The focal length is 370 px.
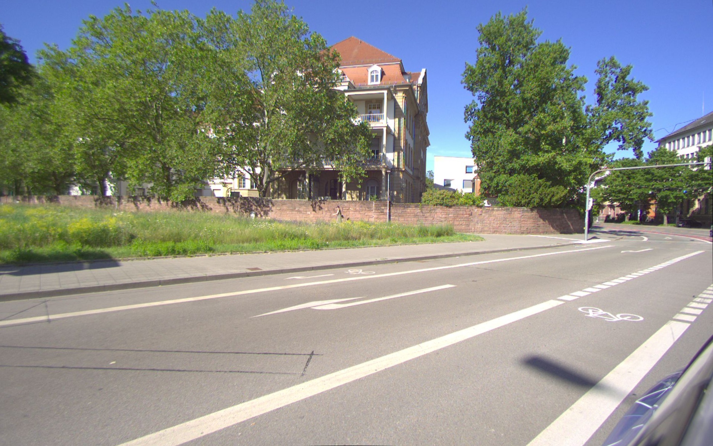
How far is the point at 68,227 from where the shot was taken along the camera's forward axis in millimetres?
10699

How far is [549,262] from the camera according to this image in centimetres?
1315

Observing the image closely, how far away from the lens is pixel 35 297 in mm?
6619

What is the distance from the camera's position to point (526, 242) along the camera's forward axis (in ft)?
69.4

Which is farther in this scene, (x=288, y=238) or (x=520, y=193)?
(x=520, y=193)

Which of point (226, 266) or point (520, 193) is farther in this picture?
point (520, 193)

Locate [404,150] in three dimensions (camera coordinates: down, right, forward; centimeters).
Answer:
(-754, 610, 4232)

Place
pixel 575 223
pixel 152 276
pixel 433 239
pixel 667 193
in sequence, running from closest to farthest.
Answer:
pixel 152 276, pixel 433 239, pixel 575 223, pixel 667 193

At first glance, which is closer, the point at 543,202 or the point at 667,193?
the point at 543,202

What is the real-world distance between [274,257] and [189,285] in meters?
3.86

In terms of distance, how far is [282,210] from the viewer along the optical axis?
32030 mm

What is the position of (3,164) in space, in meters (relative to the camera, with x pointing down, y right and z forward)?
(-5.92, -39.55, 41.93)

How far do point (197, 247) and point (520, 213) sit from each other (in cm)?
2790

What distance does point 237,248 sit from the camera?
40.4 ft

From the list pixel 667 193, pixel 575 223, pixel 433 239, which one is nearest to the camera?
pixel 433 239

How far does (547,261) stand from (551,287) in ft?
18.9

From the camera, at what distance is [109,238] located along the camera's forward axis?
37.7 feet

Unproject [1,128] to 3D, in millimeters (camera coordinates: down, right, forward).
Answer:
(-8805, -35562, 37439)

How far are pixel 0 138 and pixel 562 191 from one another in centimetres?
5785

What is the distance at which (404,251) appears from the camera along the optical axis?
14.7m

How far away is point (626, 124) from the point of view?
29820 millimetres

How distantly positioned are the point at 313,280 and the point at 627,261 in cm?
1216

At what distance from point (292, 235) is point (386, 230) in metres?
5.79
